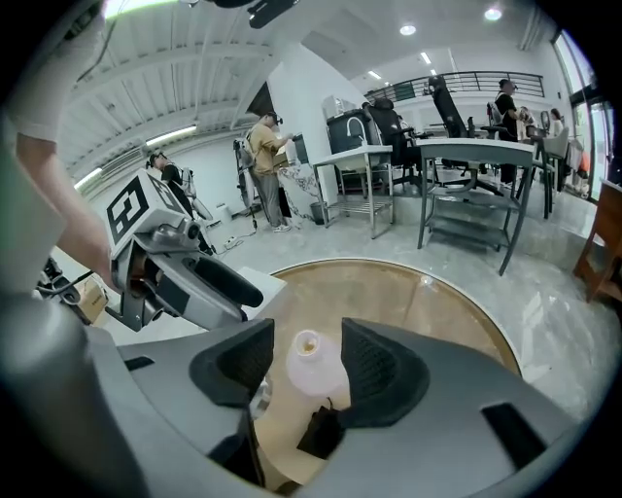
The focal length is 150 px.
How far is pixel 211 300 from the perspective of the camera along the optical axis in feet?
0.323

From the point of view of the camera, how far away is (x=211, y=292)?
0.350 feet

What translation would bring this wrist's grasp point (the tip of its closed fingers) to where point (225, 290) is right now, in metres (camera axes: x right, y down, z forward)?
(-0.103, 0.006, 0.074)

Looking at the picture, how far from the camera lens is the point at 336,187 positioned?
6.585 ft

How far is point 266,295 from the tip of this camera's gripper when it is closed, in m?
0.194

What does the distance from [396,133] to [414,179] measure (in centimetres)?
55.8

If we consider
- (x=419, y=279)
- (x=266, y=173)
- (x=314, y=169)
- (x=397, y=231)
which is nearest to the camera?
(x=419, y=279)

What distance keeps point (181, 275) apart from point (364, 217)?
201.2 centimetres

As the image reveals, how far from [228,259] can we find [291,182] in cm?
127.1

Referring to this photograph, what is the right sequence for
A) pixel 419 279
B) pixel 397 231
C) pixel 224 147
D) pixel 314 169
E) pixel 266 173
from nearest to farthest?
pixel 419 279, pixel 397 231, pixel 314 169, pixel 266 173, pixel 224 147

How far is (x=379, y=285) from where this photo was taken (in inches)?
12.71

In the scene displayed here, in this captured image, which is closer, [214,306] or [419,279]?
[214,306]

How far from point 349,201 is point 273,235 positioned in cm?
116.4

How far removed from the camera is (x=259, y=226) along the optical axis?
9.123 ft

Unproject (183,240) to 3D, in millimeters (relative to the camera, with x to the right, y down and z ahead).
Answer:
(-144, -7, 140)

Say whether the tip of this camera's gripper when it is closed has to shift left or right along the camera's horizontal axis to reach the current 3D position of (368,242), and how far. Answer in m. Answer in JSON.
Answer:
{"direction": "right", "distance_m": 0.574}

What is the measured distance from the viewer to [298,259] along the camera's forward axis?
1372 mm

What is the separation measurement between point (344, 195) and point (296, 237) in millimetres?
869

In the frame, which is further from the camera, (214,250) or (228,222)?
(228,222)

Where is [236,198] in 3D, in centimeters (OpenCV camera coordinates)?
(-241.0, -162.9, 458.9)

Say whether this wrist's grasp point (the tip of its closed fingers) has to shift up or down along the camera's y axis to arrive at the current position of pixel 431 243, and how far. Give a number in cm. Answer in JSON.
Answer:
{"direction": "up", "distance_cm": 8.0}

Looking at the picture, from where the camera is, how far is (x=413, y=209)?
1.292m

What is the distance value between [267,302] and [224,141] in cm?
560.3

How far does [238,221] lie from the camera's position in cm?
382.0

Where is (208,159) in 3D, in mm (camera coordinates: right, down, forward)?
(-3095, -2744, 3678)

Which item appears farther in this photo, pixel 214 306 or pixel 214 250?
pixel 214 250

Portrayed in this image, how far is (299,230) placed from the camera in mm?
2031
